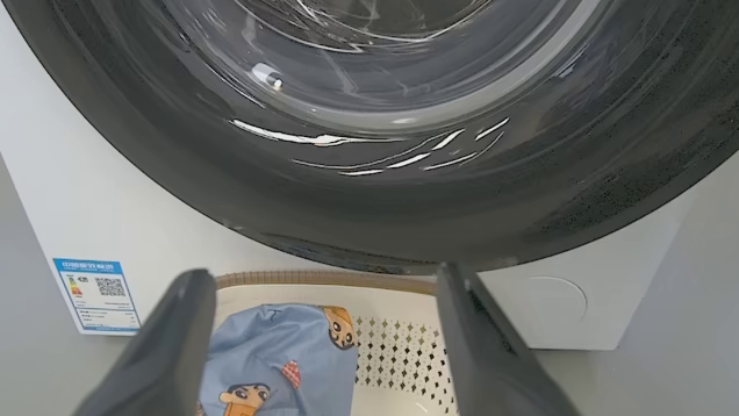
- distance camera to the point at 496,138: 42.2 cm
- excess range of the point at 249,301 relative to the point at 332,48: 9.5 cm
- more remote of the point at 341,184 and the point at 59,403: the point at 59,403
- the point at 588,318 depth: 60.1 cm
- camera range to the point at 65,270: 54.1 cm
